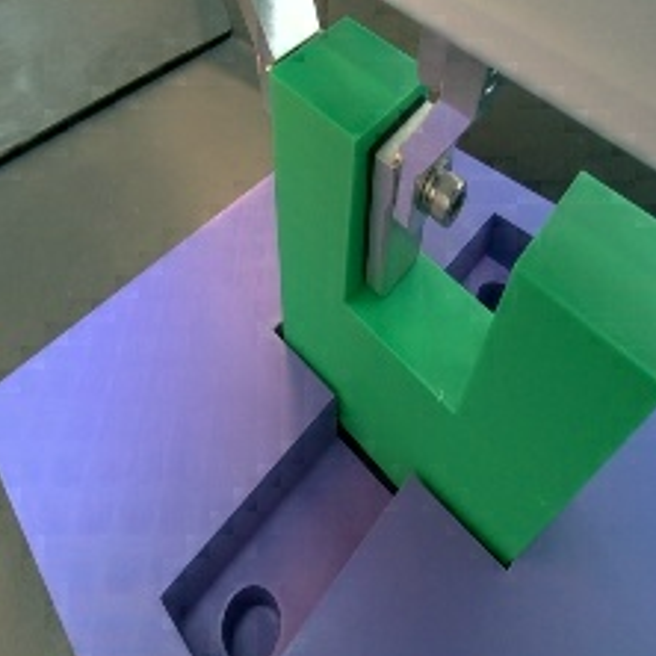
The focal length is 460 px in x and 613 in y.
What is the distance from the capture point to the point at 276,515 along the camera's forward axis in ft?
0.542

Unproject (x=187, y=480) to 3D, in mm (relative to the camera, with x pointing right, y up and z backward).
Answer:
(-46, -38, -151)

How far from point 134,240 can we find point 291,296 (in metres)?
0.179

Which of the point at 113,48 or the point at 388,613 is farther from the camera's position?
the point at 113,48

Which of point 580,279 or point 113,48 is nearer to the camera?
point 580,279

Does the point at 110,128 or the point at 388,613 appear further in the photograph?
the point at 110,128

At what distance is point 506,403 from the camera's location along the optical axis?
0.109m

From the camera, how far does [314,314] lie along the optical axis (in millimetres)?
157

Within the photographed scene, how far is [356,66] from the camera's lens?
0.118 meters

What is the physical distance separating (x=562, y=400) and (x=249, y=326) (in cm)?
12.0

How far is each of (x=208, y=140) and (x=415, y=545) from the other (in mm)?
294

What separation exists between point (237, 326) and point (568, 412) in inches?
4.90

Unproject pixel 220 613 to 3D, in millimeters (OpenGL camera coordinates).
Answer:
(-35, -70, -150)

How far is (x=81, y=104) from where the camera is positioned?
1.226ft

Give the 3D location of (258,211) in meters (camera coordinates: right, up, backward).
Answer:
(-0.034, 0.042, -0.222)

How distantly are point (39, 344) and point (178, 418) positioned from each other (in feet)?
0.467

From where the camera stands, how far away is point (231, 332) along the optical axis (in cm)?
18.4

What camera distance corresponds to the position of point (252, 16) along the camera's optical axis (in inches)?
4.72

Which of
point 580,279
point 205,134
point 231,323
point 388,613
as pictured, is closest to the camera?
point 580,279

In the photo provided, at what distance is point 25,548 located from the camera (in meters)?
0.196

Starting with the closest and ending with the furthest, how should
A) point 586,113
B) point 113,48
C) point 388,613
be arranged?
point 586,113, point 388,613, point 113,48

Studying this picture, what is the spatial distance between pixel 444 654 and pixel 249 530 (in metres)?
0.069

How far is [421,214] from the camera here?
122 millimetres
